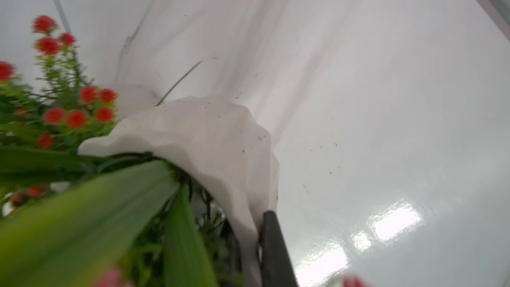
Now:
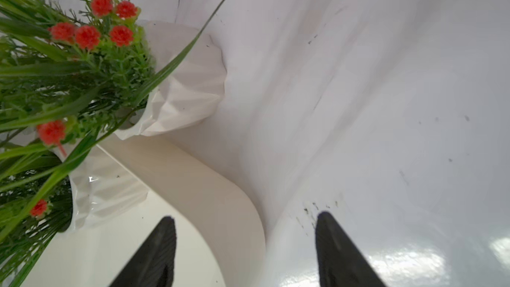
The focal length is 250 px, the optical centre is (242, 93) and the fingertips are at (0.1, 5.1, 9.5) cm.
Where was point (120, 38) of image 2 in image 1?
[103, 116]
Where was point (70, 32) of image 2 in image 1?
[59, 116]
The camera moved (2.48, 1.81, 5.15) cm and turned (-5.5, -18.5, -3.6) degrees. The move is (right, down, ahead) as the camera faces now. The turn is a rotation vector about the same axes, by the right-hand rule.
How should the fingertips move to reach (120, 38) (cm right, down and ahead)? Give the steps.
Match in image 1: (103, 116)
Lens distortion: small
With the camera's turn undone = (103, 116) rotated by (5.5, 18.5, 3.6) degrees = (195, 85)
Disparity in x = 195 - 120 = 75 px
Pixels from centre = 195 - 242 = -47 px
Depth = (focal length · move right - pixels from centre · move ahead) / disparity = (250 · 2.48 - (-47) · 5.15) / 75 = (620 - (-242.05)) / 75 = 862.05 / 75 = 11.5 cm
Right of the camera = (x - centre x) · depth / focal length = (120 - 242) · 11.5 / 250 = -5.6 cm
Down from the camera = (y - centre y) · depth / focal length = (38 - 93) · 11.5 / 250 = -2.5 cm
Offset = (right, down, depth) - fingertips = (-5.6, -2.5, 11.5) - (0.1, 5.1, 9.5) = (-5.7, -7.6, 2.0) cm
Is that point where the fingertips would close? no
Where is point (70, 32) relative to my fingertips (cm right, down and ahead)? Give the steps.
Match in image 1: (59, 116)
Lens distortion: small
With the camera's turn undone = (59, 116) rotated by (5.5, 18.5, 3.6) degrees = (162, 83)
Disparity in x = 162 - 70 = 92 px
Pixels from centre = 162 - 242 = -80 px
Depth = (focal length · move right - pixels from centre · move ahead) / disparity = (250 · 2.48 - (-80) · 5.15) / 92 = (620 - (-412)) / 92 = 1032 / 92 = 11.2 cm
Right of the camera ≈ -7.7 cm
Down from the camera ≈ -2.5 cm
Offset = (right, down, depth) - fingertips = (-7.7, -2.5, 11.2) - (0.1, 5.1, 9.5) = (-7.8, -7.6, 1.7) cm
Is that point where the fingertips would close? no
